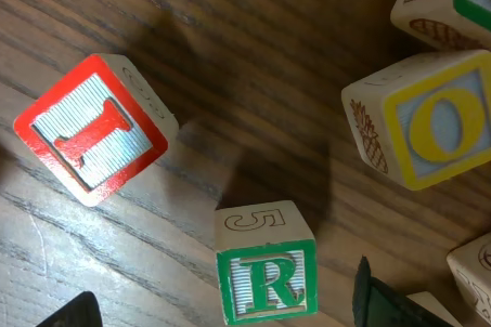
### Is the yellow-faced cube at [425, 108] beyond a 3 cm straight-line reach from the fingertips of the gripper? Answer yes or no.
Yes.

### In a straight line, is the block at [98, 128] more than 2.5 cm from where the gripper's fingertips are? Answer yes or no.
Yes.

